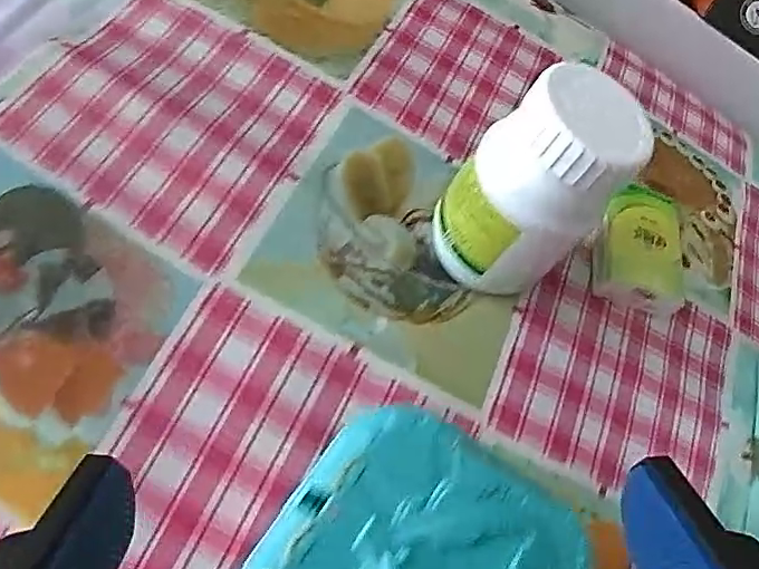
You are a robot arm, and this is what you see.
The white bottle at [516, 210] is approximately 6 centimeters in width.
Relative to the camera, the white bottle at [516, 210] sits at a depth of 26 centimeters.
